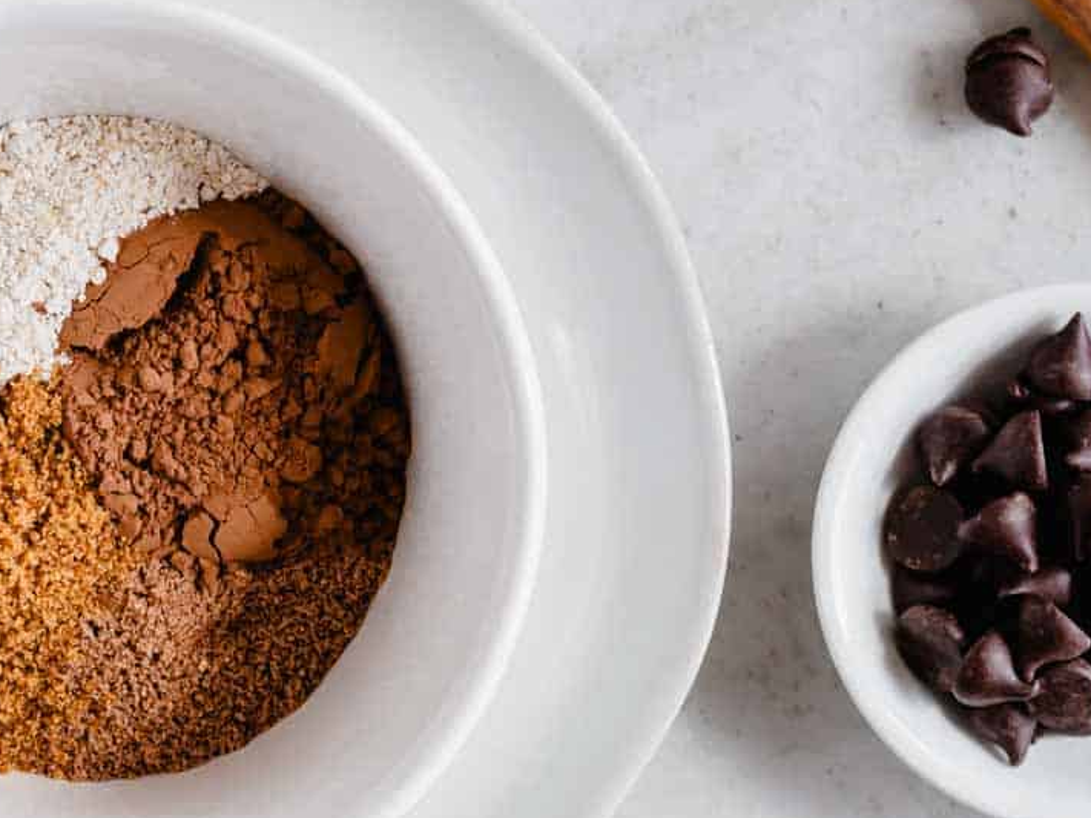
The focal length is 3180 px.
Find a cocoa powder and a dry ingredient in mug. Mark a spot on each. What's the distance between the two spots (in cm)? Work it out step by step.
Cocoa powder: at (230, 474), depth ~ 36.9 cm
Dry ingredient in mug: at (72, 451), depth ~ 36.7 cm
Offset in the image plane ~ 1.9 cm
Depth offset = 36.9 - 36.7 = 0.2 cm
Straight-line distance = sqrt(offset in the image plane**2 + depth offset**2) = sqrt(1.9**2 + 0.2**2) = 1.9 cm
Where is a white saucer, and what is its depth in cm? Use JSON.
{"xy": [580, 597], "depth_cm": 38.2}
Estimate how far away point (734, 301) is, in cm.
40.6
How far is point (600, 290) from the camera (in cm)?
38.2
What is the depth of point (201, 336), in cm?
36.9
